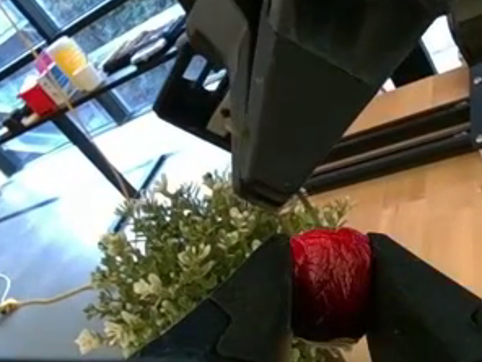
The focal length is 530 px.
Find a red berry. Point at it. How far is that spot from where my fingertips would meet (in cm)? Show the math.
Where the fingertips would meet: at (330, 259), depth ≈ 11.0 cm
Red berry: at (329, 250), depth ≈ 9.8 cm
Forward = object depth - fingertip depth = 9.8 - 11.0 = -1.2 cm
Right of the fingertips ≈ -0.1 cm
Down from the fingertips ≈ -0.4 cm
Total distance = sqrt(forward^2 + right^2 + down^2) = sqrt((-1.2)^2 + (-0.1)^2 + (-0.4)^2) = 1.3 cm
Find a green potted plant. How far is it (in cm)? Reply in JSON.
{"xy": [196, 232], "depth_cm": 29.4}
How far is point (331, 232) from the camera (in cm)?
10.2
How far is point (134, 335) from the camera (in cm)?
29.4
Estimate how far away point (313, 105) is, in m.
0.127
